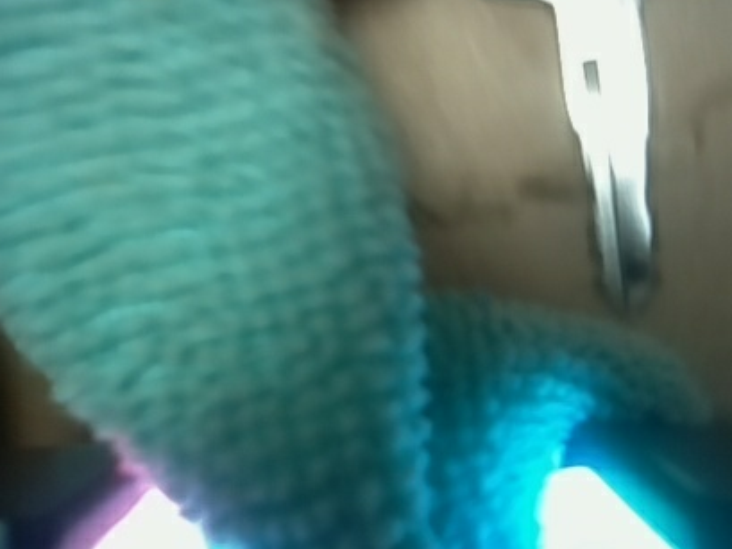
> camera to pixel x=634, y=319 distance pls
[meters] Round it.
I'd say 0.07 meters.
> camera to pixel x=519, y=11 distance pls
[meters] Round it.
I'd say 0.07 meters.
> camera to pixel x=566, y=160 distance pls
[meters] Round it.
I'd say 0.07 meters.
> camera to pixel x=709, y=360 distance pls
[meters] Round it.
I'd say 0.07 meters.
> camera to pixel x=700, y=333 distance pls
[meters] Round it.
I'd say 0.07 meters.
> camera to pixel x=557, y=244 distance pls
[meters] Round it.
I'd say 0.07 meters.
